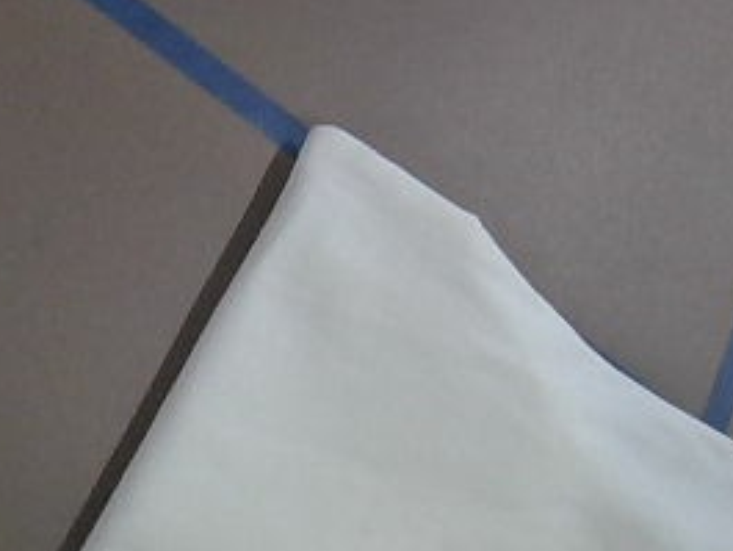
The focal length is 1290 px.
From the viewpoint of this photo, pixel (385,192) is 36 centimetres away.
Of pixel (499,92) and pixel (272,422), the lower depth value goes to pixel (272,422).
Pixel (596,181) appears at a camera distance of 40 centimetres.
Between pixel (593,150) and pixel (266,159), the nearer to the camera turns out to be pixel (266,159).
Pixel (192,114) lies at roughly 34 centimetres from the camera.
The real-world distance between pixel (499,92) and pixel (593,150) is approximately 4 centimetres.
